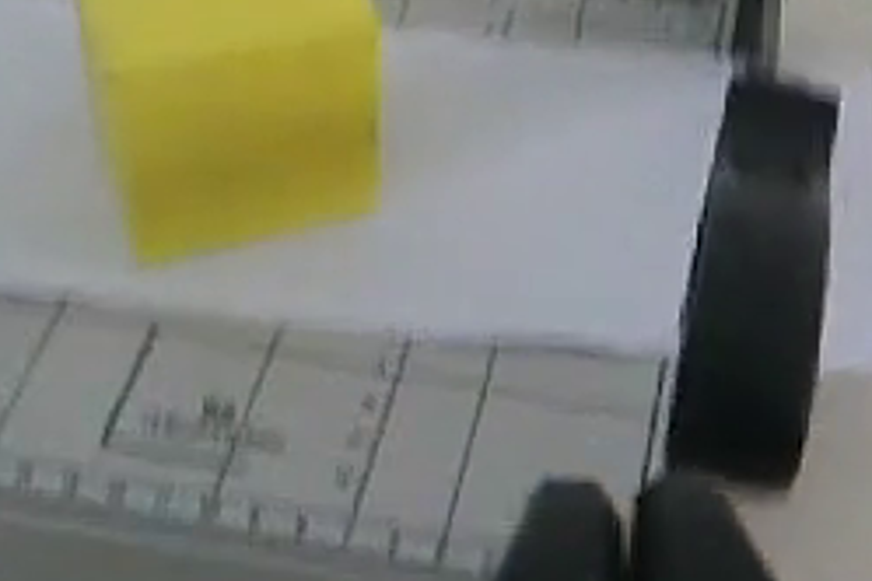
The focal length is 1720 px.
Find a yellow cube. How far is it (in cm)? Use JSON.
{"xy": [232, 40], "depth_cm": 38.2}
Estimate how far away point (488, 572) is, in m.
0.361
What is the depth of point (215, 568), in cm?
36.3
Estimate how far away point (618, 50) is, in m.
0.484
